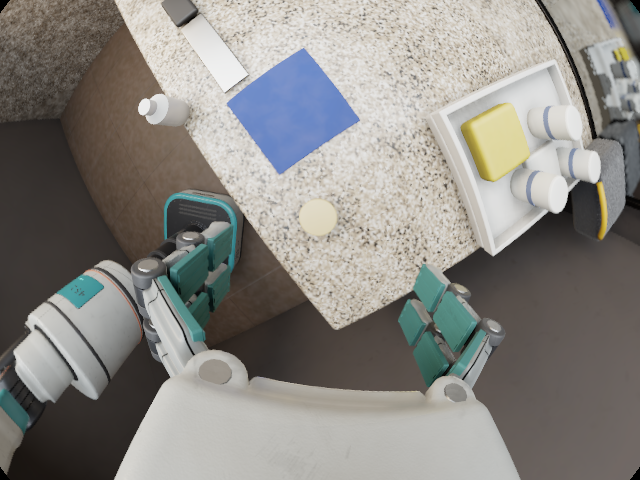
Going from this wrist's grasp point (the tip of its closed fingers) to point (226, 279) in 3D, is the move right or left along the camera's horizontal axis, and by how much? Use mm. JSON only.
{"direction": "left", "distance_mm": 62}

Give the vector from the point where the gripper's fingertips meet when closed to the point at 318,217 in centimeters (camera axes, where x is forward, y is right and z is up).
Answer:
(29.0, -0.5, 6.6)

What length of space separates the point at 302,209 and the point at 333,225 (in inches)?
2.57

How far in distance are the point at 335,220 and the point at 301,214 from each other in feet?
0.21

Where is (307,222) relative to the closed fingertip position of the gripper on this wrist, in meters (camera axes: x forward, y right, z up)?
(0.294, -0.026, 0.057)

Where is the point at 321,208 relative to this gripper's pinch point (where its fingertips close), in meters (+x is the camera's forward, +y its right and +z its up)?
(0.284, 0.000, 0.082)

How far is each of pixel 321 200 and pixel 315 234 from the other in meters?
0.07

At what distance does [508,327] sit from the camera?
55.3 cm

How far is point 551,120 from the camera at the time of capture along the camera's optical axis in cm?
25.6

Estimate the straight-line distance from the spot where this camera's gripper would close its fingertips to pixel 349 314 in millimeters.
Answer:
417

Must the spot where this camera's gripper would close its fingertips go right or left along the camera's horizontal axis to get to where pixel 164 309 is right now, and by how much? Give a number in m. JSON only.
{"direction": "left", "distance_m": 0.051}

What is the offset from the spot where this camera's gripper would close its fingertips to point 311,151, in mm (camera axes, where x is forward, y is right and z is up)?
(257, -18, 183)

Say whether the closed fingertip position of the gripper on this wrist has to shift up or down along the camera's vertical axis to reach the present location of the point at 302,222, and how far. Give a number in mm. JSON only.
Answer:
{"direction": "up", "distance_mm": 57}

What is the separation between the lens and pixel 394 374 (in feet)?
2.30

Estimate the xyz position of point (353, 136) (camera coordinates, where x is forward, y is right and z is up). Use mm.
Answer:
(397, 61, 187)

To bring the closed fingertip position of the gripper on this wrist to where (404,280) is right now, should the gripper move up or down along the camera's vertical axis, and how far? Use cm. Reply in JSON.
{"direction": "down", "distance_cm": 6.6}

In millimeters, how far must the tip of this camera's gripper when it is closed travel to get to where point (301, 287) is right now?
371

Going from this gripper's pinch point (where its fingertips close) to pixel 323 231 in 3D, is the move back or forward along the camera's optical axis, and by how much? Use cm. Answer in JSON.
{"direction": "forward", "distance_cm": 30.0}

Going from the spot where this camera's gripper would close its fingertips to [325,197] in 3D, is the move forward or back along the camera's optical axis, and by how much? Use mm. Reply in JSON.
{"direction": "forward", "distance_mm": 290}

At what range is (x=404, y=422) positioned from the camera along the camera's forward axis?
38mm
